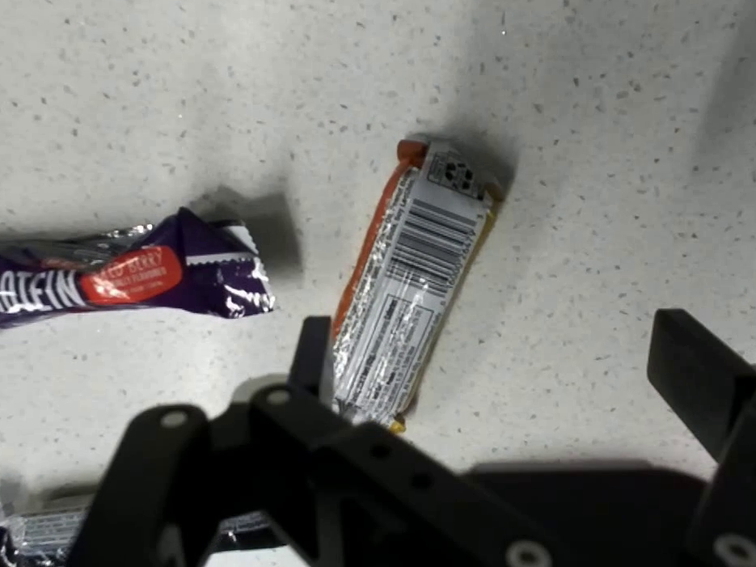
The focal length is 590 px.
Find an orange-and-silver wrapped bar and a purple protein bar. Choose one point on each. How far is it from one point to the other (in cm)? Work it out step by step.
Orange-and-silver wrapped bar: pixel (408, 277), depth ~ 22.3 cm
Purple protein bar: pixel (94, 279), depth ~ 21.9 cm
Offset across the image ~ 11.7 cm
Depth offset = 22.3 - 21.9 = 0.4 cm
Distance = sqrt(offset across the image**2 + depth offset**2) = sqrt(11.7**2 + 0.4**2) = 11.7 cm
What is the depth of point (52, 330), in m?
0.266
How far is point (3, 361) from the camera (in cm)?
27.3
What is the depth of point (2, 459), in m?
0.290
